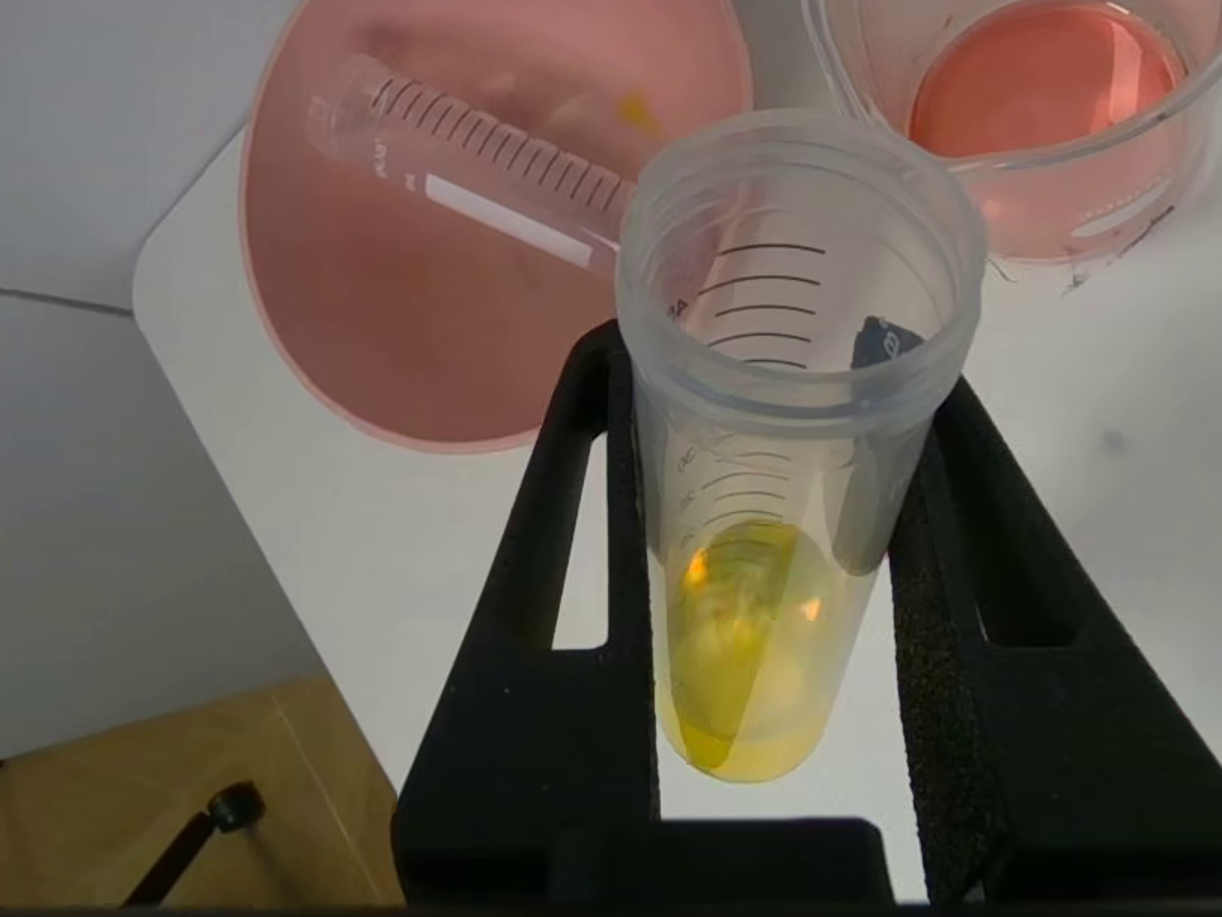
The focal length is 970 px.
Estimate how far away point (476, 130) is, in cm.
26.8
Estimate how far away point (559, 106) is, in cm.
30.7
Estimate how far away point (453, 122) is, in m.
0.268
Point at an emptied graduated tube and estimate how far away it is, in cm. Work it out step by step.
Location: (395, 125)
Endpoints: (452, 209), (494, 117)
Apparent size = sqrt((494 - 452)**2 + (209 - 117)**2) = 101 px
Real size ~ 2.8 cm
Depth = focal length * real size / apparent size = 970 * 2.8 / 101 = 26.9 cm
